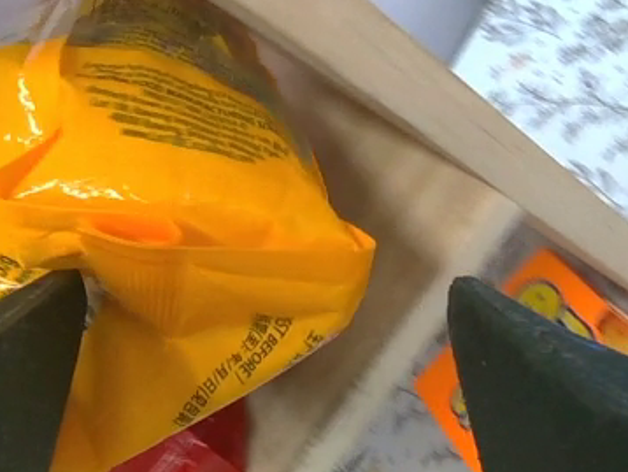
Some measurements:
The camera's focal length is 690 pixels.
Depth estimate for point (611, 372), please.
About 0.094 metres.

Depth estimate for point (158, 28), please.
About 0.149 metres.

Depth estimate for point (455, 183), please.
About 0.184 metres.

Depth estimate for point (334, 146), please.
About 0.222 metres.

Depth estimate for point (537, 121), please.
About 0.430 metres.

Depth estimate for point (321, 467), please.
About 0.190 metres.

